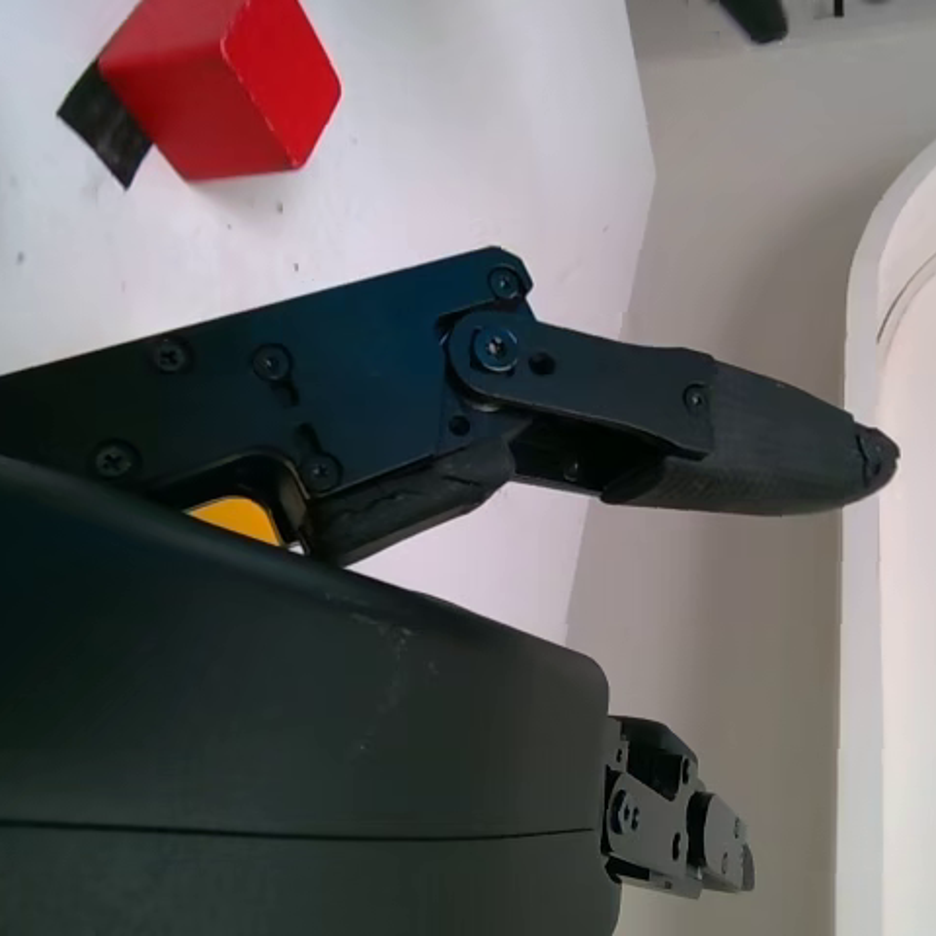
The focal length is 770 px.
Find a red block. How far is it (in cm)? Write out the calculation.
Location: (219, 80)
Edge pixels: (114, 90), (340, 90)
Span in pixels = 340 - 114 = 226 px
Real span ~ 7.4 cm
Depth = focal length * real span / span in pixels = 770 * 7.4 / 226 = 25.2 cm
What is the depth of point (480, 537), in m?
0.56
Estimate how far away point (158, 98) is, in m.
0.25
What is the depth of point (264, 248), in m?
0.32
